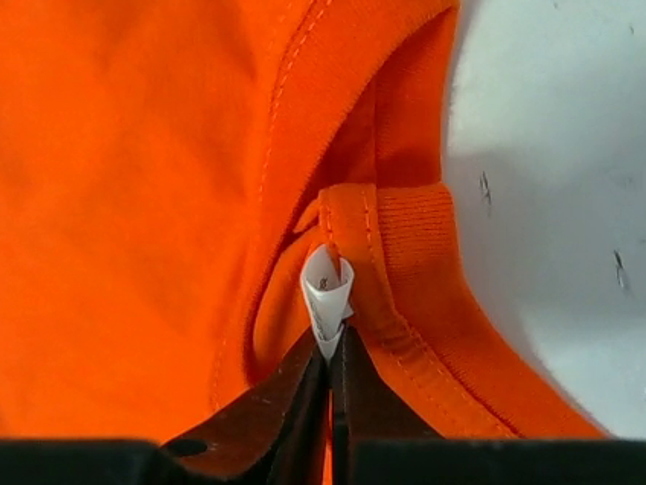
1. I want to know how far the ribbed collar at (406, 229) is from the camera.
About 13.3 centimeters
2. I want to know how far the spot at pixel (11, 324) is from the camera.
About 20.9 centimeters
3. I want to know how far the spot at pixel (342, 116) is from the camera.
About 13.3 centimeters
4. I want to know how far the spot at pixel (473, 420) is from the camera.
About 14.4 centimeters
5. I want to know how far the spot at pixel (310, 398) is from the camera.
About 9.9 centimeters
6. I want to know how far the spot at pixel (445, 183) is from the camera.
About 14.6 centimeters
